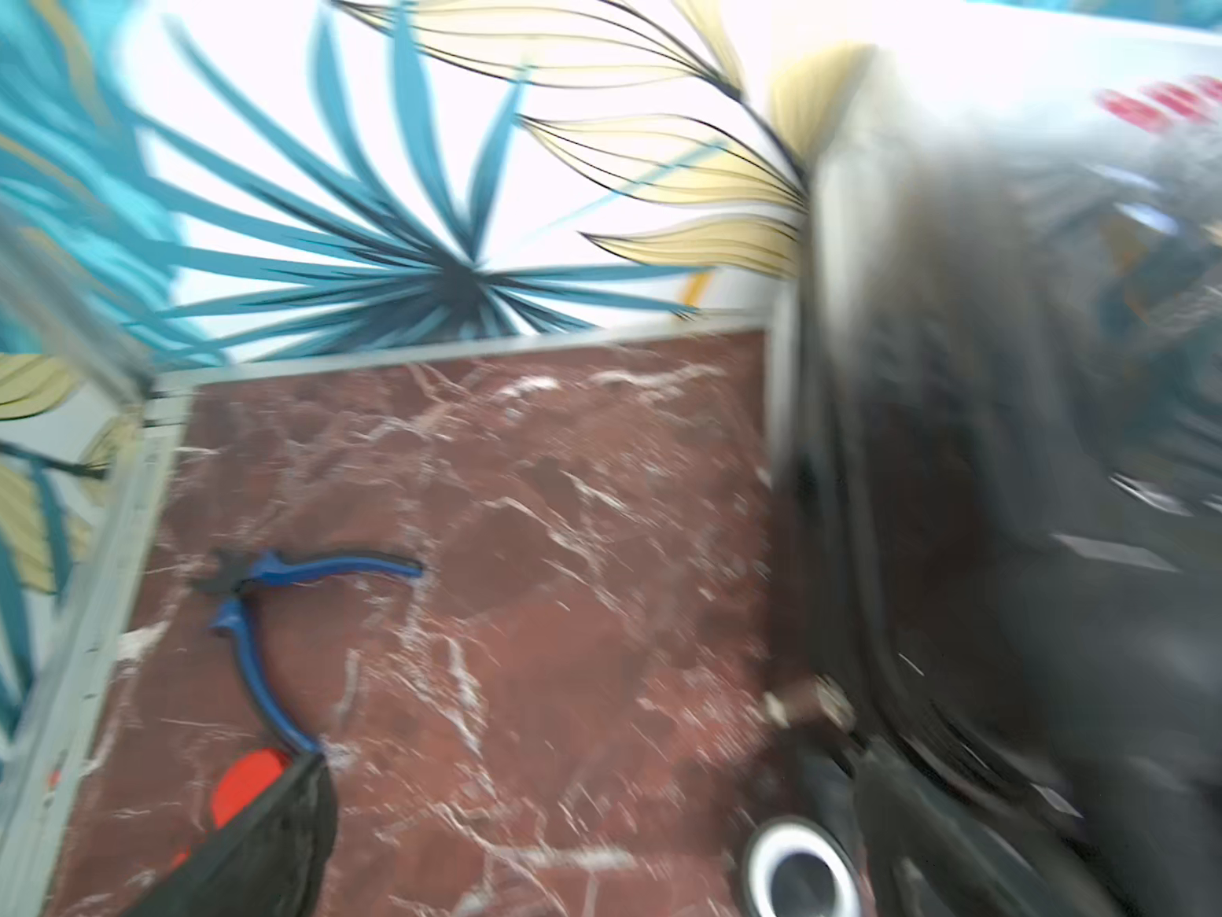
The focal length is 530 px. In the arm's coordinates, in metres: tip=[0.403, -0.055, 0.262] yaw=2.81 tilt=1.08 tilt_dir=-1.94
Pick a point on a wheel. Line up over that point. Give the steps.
Wheel: pixel (796, 886)
Where the gripper would land: (566, 832)
Error right in the picture ≈ 0.127 m
Error up in the picture ≈ -0.024 m
Picture right, in the arm's axes = (cos(yaw), sin(yaw)) = (cos(2.81), sin(2.81)) = (-0.946, 0.326)
Picture up, in the arm's axes = (-sin(yaw), cos(yaw)) = (-0.326, -0.946)
Move = error right · picture right + error up · picture up = 0.127 · (-0.946, 0.326) + (-0.024) · (-0.326, -0.946) = (-0.112, 0.064) m
New position = tip + move = (0.403, -0.055) + (-0.112, 0.064) = (0.291, 0.009) m
Length of the move = √((-0.112)² + 0.064²) = 0.129 m
Already lined up (within 0.02 m)? 0.129 ≥ 0.02, so no
